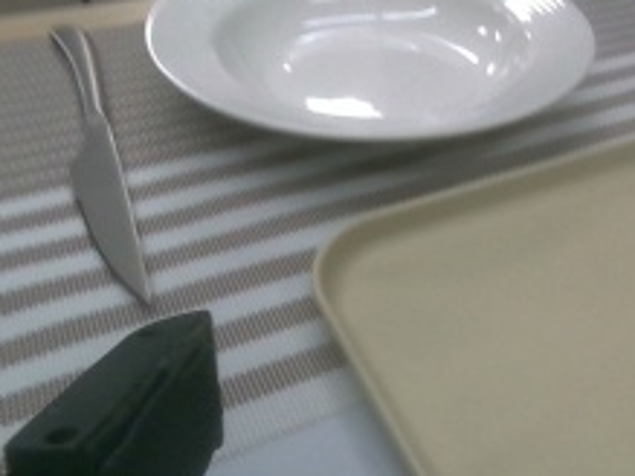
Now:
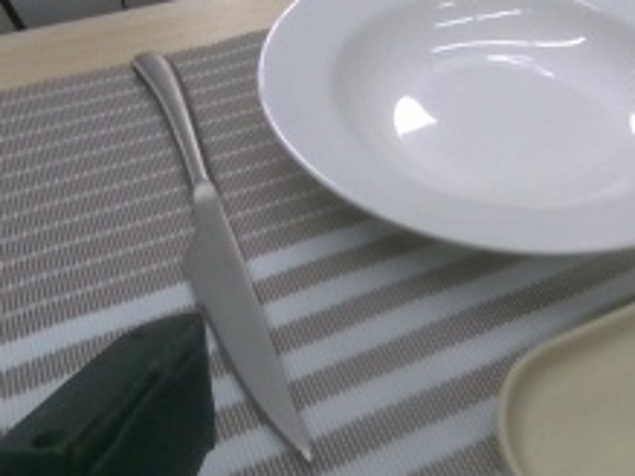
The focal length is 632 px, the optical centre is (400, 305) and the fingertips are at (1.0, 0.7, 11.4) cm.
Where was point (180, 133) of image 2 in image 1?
[83, 80]
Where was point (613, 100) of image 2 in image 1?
[459, 51]
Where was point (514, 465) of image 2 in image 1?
[329, 312]
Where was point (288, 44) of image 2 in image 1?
[177, 9]
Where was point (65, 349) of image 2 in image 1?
out of view
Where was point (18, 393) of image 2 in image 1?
out of view
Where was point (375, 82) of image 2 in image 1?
[255, 42]
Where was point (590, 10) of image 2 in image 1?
out of view
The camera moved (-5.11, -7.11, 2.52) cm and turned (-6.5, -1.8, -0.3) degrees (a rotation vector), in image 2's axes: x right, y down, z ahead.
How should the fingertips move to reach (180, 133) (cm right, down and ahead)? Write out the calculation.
Same point in image 1: (83, 80)
Lens distortion: small
With the camera's turn undone = (83, 80) rotated by (6.5, 1.8, 0.3) degrees = (94, -2)
Parallax in y = -2 − 133 = -135 px
Pixels from centre = -2 − 305 = -307 px
Depth = (focal length × move down − pixels from centre × move ahead) / parallax = (632 × (-7.11) − (-307) × 2.52) / (-135) = (-4493.52 − (-773.64)) / (-135) = -3719.88 / (-135) = 27.6 cm
Right of the camera = (x − centre x) × depth / focal length = (180 − 400) × 27.6 / 632 = -9.6 cm
Down from the camera = (y − centre y) × depth / focal length = (133 − 305) × 27.6 / 632 = -7.5 cm
Offset = (right, down, depth) − fingertips = (-9.6, -7.5, 27.6) − (1.0, 0.7, 11.4) = (-10.6, -8.2, 16.2) cm
Would the fingertips close on that exact spot? no
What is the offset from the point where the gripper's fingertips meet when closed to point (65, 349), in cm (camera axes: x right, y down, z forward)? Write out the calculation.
Same point in image 1: out of view, so can't triangulate
Depth ≈ 21.2 cm
Right of the camera = (x − centre x) × depth / focal length = (65 − 400) × 21.2 / 632 = -11.2 cm
Down from the camera = (y − centre y) × depth / focal length = (349 − 305) × 21.2 / 632 = 1.5 cm
Offset = (right, down, depth) − fingertips = (-11.2, 1.5, 21.2) − (1.0, 0.7, 11.4) = (-12.2, 0.8, 9.8) cm
Would the fingertips close on that exact spot? no
